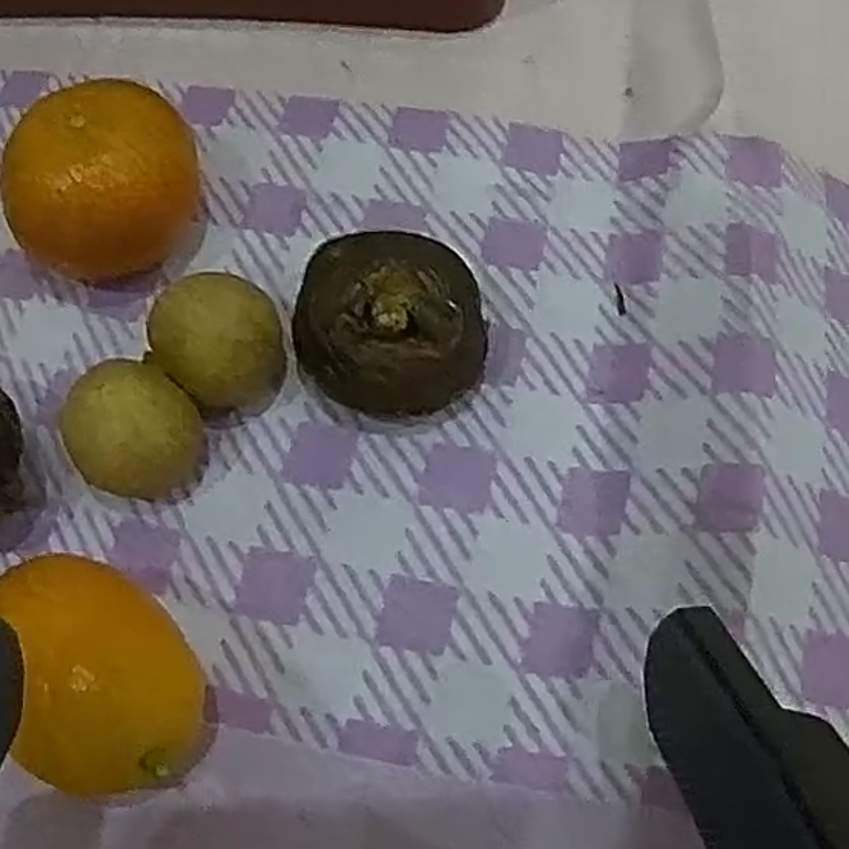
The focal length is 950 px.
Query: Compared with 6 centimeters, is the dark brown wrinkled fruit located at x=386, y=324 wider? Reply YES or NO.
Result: NO.
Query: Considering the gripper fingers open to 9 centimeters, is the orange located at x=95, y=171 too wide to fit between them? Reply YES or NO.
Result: NO.
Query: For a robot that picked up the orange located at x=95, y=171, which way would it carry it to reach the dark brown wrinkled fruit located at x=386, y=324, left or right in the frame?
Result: Right.
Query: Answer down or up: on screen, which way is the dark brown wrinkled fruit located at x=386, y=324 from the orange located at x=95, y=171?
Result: Down.
